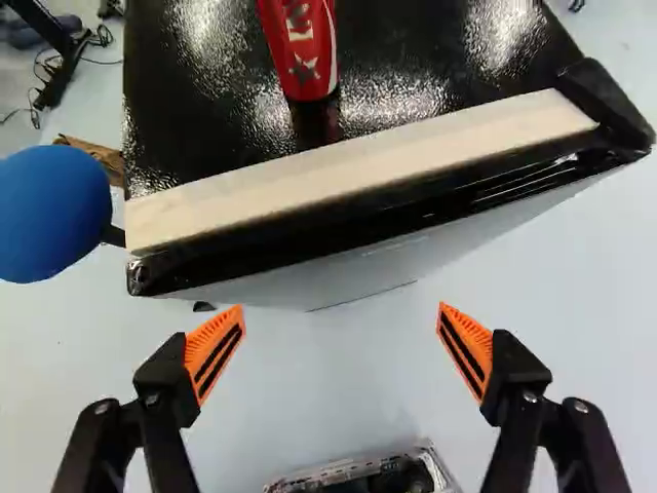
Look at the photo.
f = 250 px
Could you work out the distance between the spot at pixel <260, 313> and the spot at pixel <428, 323>, in mm? No need to be exact. Don't use digits.
Six hundred fifty-two millimetres.
Could you work out the distance between the spot at pixel <429, 377> and the spot at pixel <81, 26>, in mm? No need to be exact. Don't use digits.
Two thousand seven hundred forty-eight millimetres.
Could you work out the distance between the spot at pixel <315, 456> and the spot at pixel <107, 318>, in mm? No need to be exact. Don't use digits.
Nine hundred ninety-nine millimetres.
Looking at this photo, what's the depth of the spot at pixel <428, 323>, in mm? No need to be exact. Don't use digits.
Nine hundred twenty-nine millimetres.
Less than 500 millimetres from the camera: is that where the spot at pixel <260, 313> is? True or false?
False.
